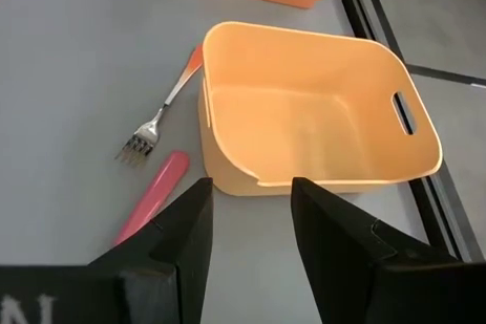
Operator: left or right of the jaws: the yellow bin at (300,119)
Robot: right
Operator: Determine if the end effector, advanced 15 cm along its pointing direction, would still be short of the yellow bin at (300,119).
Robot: yes
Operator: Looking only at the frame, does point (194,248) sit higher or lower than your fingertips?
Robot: lower
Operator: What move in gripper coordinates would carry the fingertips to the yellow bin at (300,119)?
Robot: 6.4 cm right; 5.2 cm down; 25.4 cm forward
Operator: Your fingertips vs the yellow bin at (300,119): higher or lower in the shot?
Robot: lower
